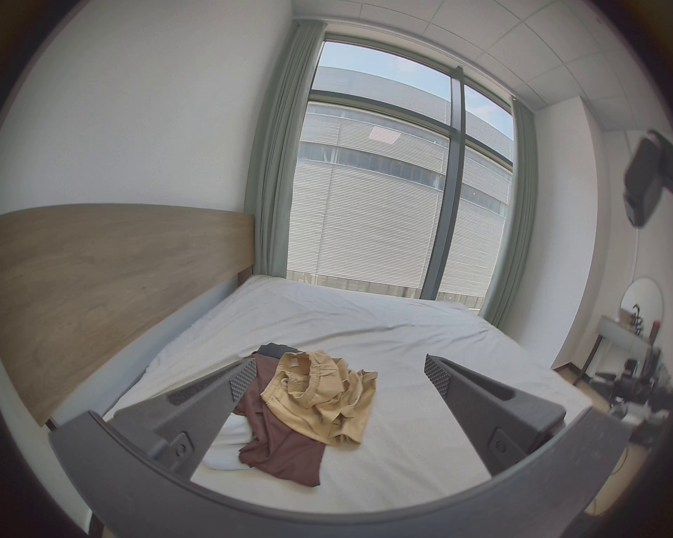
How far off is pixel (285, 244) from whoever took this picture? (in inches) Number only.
54.6
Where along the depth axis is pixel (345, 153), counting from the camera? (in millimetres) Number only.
1384
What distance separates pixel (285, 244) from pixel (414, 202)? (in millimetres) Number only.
1188
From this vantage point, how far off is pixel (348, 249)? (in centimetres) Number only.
157.0
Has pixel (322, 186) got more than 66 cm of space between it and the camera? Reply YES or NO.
YES
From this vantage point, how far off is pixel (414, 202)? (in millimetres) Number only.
1521
